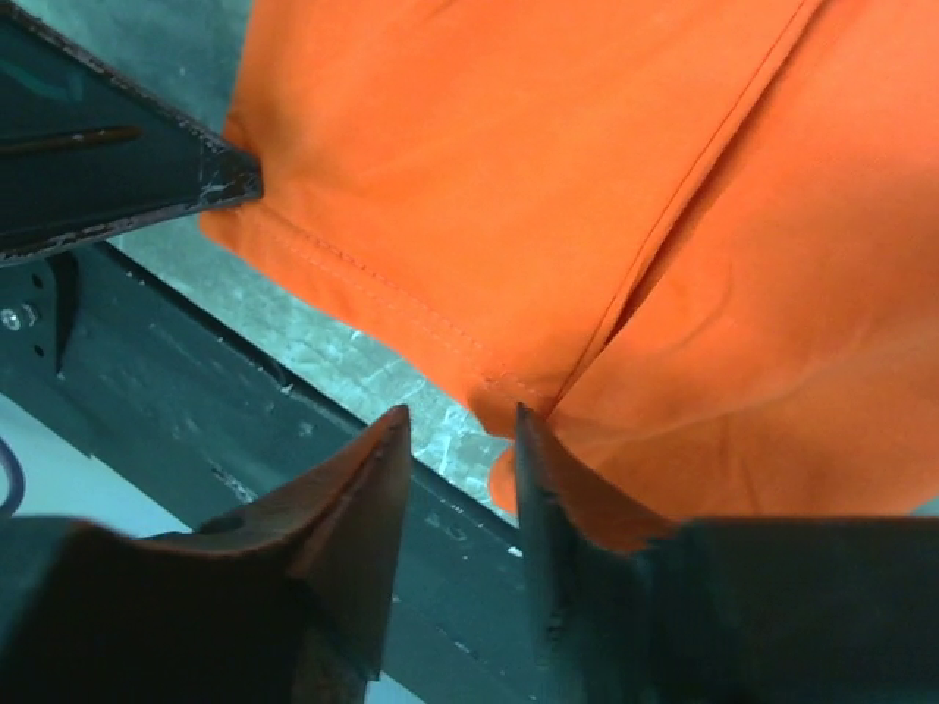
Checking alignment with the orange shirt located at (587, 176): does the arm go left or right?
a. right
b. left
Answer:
a.
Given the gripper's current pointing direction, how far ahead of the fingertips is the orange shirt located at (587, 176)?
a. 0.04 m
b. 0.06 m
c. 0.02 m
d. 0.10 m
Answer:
a.
